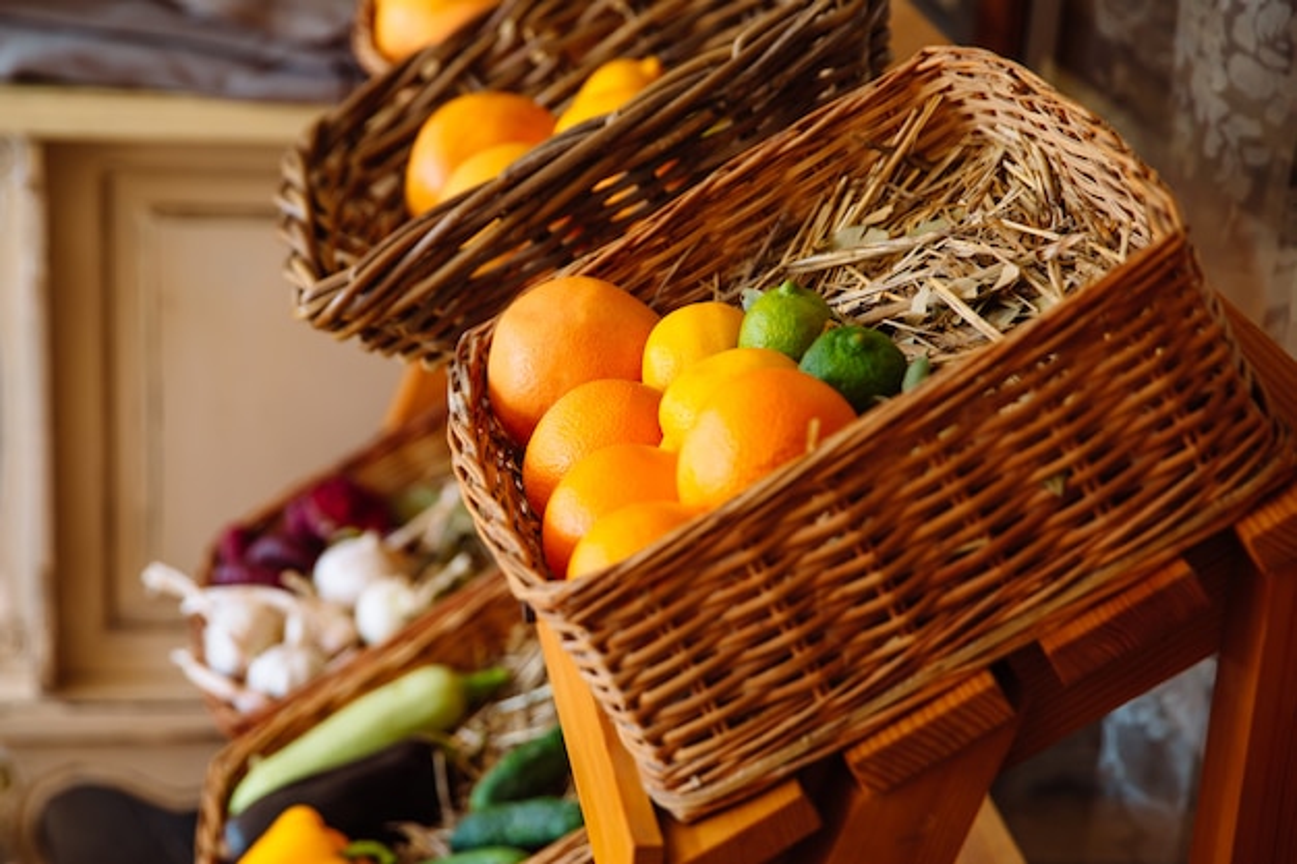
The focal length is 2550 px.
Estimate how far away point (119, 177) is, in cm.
230.2
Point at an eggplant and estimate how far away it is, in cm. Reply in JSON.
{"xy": [353, 796], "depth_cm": 167.8}
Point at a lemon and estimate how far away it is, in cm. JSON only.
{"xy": [705, 386], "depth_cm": 113.8}
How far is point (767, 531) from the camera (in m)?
1.049
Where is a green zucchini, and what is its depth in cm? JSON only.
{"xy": [369, 726], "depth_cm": 173.8}
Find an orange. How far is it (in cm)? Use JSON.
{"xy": [755, 432], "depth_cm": 107.9}
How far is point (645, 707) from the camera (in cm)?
106.5
